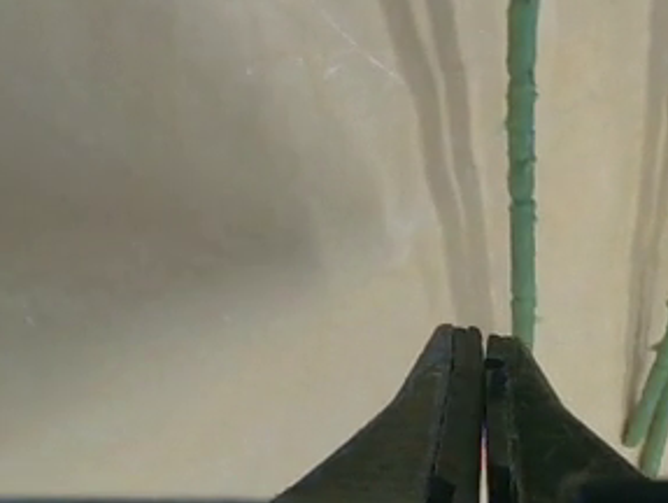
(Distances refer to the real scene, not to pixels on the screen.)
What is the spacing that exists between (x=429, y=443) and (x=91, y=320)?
0.075 meters

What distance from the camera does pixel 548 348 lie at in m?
0.219

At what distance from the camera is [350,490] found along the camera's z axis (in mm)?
83

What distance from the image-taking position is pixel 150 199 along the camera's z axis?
14.6 cm

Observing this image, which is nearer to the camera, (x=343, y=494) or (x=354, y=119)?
(x=343, y=494)

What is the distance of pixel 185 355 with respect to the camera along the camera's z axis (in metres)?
0.164

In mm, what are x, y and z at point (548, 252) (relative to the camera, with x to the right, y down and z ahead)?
(48, 0, 201)

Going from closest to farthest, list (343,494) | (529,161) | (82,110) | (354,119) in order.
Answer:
1. (343,494)
2. (82,110)
3. (354,119)
4. (529,161)

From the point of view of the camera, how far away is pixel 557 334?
8.60 inches

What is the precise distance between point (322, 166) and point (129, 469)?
0.210 ft

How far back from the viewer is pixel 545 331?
0.705 ft

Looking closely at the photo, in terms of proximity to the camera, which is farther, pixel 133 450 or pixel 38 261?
pixel 133 450

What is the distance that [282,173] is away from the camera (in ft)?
0.510

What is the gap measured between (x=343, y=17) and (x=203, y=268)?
47 millimetres

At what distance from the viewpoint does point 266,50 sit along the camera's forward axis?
143 mm

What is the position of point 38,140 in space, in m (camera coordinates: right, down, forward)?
(-0.039, -0.015, 0.133)

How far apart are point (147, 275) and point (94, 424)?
0.029 metres

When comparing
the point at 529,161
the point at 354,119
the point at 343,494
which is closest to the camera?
the point at 343,494

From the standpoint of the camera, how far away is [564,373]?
22.8 cm

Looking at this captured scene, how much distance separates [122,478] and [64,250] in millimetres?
49

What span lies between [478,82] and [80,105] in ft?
0.230

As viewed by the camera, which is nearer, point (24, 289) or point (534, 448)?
point (534, 448)

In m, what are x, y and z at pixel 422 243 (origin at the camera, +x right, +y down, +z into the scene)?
(0.018, -0.002, 0.180)
